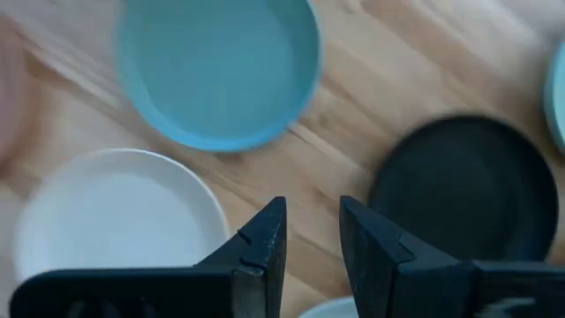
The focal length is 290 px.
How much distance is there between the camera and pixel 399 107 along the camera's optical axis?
29.4 centimetres

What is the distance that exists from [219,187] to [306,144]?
97mm

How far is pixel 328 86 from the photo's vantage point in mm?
288

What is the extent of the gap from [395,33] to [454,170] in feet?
0.50

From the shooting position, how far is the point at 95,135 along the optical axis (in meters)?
0.27

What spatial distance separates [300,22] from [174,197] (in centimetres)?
20.8

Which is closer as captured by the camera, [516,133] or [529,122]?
[516,133]

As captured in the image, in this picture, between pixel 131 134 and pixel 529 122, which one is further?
pixel 529 122

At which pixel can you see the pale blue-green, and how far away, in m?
[216,65], 0.278 m

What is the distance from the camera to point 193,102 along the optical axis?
277 millimetres

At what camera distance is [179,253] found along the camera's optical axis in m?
0.28

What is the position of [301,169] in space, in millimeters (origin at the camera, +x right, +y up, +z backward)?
(14, -10, -289)

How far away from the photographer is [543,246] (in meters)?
0.29

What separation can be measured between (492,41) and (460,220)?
0.628ft

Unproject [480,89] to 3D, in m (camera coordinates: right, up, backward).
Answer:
(0.204, 0.073, -0.299)

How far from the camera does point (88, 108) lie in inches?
10.69

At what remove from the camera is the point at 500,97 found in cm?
30.1
